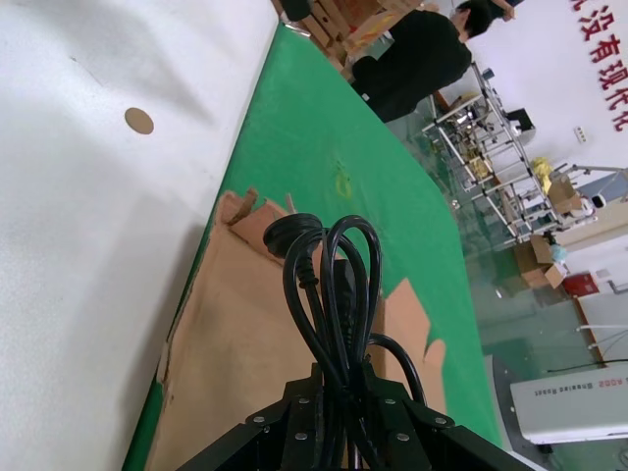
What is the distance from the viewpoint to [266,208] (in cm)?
32.5

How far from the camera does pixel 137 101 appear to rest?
1.114ft

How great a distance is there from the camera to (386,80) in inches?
84.49

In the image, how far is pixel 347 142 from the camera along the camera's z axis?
24.69 inches

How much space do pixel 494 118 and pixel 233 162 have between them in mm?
4858

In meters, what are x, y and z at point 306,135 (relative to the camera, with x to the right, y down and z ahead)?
(-0.013, -0.141, 0.533)

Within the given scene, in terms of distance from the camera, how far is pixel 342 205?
0.535 metres

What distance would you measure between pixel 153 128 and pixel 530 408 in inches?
93.45

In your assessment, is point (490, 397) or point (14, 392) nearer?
point (14, 392)

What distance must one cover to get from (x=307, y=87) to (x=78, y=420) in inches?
20.51

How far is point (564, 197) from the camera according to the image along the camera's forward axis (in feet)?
14.460

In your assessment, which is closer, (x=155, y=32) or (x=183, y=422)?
(x=183, y=422)

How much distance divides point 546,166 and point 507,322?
189.2 centimetres

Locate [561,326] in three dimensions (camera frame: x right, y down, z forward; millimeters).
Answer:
(3271, 1179, 5070)

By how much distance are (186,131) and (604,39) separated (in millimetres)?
5418

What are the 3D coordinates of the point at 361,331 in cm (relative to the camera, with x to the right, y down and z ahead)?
(1.8, 3.7, 15.4)

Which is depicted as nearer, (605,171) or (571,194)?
(571,194)

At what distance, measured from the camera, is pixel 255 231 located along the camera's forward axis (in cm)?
34.6

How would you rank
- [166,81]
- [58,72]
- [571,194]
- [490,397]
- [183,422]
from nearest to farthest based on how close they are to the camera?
[183,422] → [58,72] → [166,81] → [490,397] → [571,194]

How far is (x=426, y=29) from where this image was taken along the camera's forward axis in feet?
6.651

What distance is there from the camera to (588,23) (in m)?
4.098

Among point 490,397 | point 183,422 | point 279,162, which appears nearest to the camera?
point 183,422

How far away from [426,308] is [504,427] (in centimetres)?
171.6
